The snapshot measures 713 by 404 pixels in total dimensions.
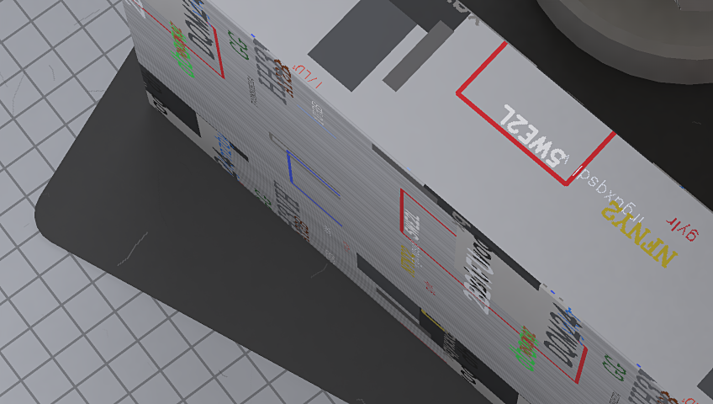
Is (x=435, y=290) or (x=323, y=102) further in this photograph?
(x=435, y=290)

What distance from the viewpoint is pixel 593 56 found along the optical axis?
1009mm

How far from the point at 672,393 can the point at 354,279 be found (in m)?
0.229

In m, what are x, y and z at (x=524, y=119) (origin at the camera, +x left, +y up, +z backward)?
(-0.054, 0.027, -0.805)

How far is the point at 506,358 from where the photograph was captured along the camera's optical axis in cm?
89.5

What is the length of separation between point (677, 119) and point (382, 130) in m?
0.234

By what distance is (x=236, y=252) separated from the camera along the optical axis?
99.0 centimetres

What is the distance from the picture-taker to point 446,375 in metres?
0.972

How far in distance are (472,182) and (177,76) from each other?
0.176 metres

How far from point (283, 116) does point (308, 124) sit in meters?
0.018

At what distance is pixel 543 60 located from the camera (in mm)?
1013

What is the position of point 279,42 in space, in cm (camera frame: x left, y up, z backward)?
(2.5, 5.2, -81.5)

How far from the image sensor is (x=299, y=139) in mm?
871

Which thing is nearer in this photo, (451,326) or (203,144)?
(451,326)

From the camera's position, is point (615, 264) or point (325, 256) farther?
point (325, 256)

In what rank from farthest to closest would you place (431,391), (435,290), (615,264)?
(431,391), (435,290), (615,264)

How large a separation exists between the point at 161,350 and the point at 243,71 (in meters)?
0.164

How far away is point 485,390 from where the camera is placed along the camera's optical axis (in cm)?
96.0

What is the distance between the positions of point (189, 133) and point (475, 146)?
0.221m

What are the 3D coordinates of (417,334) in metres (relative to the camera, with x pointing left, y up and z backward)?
(-0.024, -0.052, -0.972)

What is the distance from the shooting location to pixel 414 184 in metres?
0.805

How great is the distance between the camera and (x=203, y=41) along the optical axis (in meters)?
0.866

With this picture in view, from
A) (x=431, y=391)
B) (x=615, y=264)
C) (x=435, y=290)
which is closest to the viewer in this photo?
(x=615, y=264)
